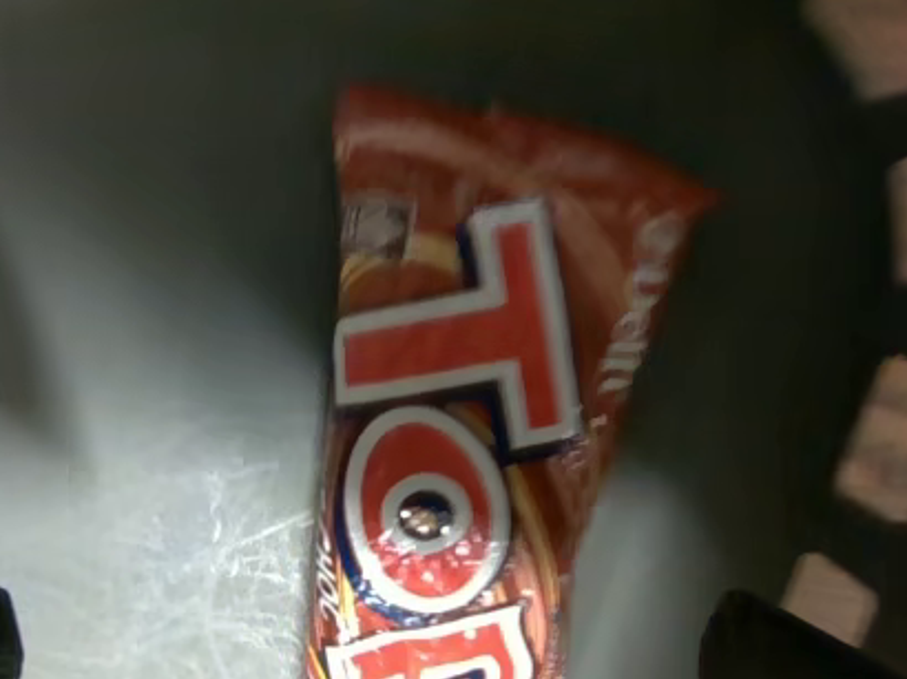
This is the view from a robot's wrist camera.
Is the packet found on the right side of the jaws from the camera's view? Reply YES or NO. Answer: YES
Vertical offset of the packet w.r.t. gripper axis, gripper frame. Answer: Estimate: 4.8 cm up.
How far forward, along the gripper's axis, is the packet from the tips of the jaws? Answer: Roughly 2.6 cm ahead of the tips.
